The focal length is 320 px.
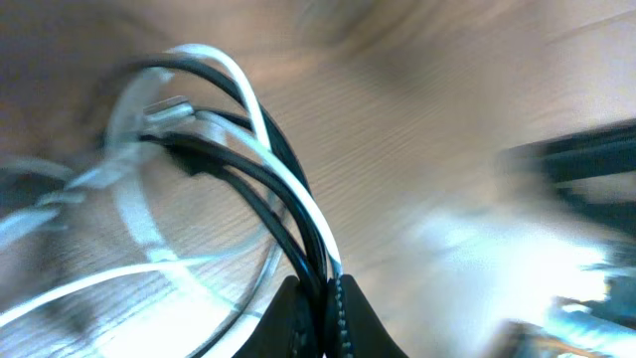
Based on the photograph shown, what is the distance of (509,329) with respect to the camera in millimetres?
384

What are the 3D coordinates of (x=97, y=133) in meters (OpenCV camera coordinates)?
(-0.110, -0.022, 0.158)

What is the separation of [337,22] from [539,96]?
1.111 feet

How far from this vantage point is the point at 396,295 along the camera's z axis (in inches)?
10.81

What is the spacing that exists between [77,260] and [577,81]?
0.66 m

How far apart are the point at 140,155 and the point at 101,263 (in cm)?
5.7

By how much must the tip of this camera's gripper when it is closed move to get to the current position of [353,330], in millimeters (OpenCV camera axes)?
(7, -4, -32)

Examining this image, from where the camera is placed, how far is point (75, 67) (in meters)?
0.15

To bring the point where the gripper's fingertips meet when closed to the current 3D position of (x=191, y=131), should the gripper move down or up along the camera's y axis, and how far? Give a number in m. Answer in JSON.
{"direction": "up", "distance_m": 0.061}

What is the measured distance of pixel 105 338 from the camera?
6.26 inches

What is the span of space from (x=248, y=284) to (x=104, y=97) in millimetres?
130

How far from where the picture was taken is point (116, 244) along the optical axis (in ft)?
0.53

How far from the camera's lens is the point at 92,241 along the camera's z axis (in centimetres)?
15.6

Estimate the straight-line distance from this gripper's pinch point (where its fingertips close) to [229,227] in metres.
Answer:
0.11

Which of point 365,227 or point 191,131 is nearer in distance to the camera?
point 191,131

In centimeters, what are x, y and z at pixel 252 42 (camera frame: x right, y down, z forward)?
(-4.3, -8.7, 20.4)

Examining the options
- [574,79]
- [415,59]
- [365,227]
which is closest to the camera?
[365,227]

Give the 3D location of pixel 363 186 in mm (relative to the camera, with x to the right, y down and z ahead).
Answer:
(33, 6, 254)

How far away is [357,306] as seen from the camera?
0.240ft

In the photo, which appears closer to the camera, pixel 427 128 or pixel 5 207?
pixel 5 207

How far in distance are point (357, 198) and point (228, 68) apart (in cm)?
13.1

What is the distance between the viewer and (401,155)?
280 millimetres

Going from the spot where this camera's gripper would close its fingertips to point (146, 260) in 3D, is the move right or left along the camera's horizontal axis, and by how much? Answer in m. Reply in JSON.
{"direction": "left", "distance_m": 0.091}

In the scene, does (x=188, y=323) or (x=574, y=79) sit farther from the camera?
(x=574, y=79)

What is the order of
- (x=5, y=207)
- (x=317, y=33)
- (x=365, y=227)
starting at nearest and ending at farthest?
(x=5, y=207) → (x=317, y=33) → (x=365, y=227)

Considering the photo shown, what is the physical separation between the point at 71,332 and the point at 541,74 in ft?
1.80

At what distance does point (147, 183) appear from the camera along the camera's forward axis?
0.17 meters
